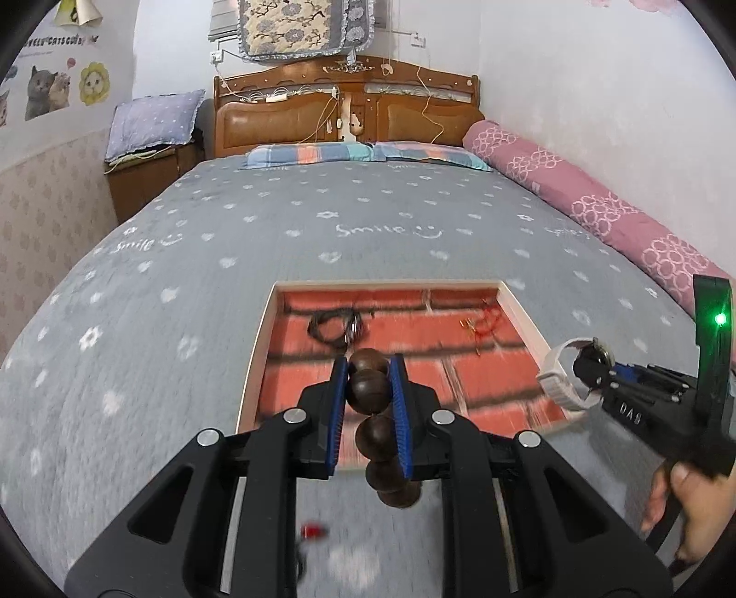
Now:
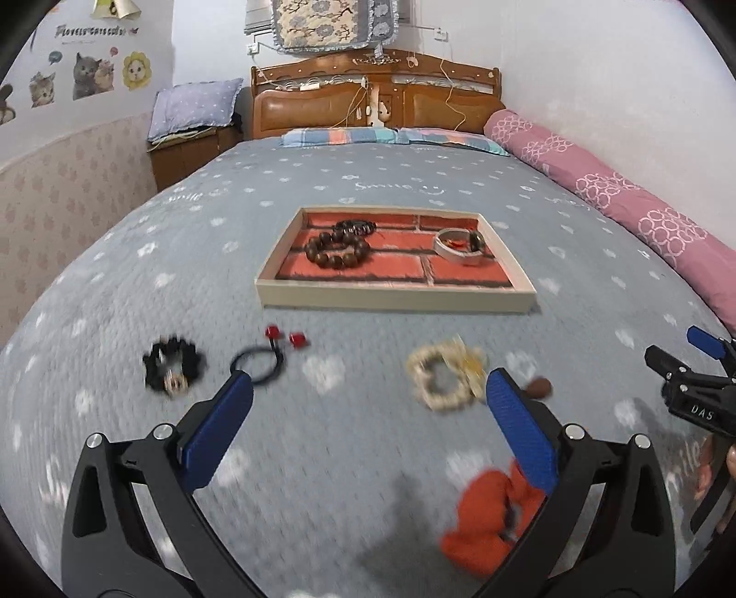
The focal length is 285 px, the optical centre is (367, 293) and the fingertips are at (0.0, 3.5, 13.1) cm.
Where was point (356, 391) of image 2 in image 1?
[399, 584]
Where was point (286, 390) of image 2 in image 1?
[314, 593]
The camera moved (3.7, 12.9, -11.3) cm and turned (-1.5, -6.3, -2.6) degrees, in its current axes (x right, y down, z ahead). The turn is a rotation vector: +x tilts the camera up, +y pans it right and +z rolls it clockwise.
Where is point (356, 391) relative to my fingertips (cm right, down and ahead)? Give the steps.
In image 1: (399, 584)
Lens distortion: too large to triangulate
Depth ≈ 24.0 cm
Right of the camera ≈ -1.0 cm
Down from the camera ≈ 8.6 cm
Offset = (right, down, depth) − fingertips = (-1.0, 8.6, 24.0) − (0.0, 3.5, 13.1) = (-1.0, 5.1, 10.9) cm
Is that point where the fingertips would close? no
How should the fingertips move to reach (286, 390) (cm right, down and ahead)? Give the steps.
In image 1: (314, 593)
Lens distortion: too large to triangulate
Depth ≈ 23.7 cm
Right of the camera ≈ -7.3 cm
Down from the camera ≈ 8.7 cm
Offset = (right, down, depth) − fingertips = (-7.3, 8.7, 23.7) − (0.0, 3.5, 13.1) = (-7.3, 5.2, 10.6) cm
Is that point where the fingertips would close? no
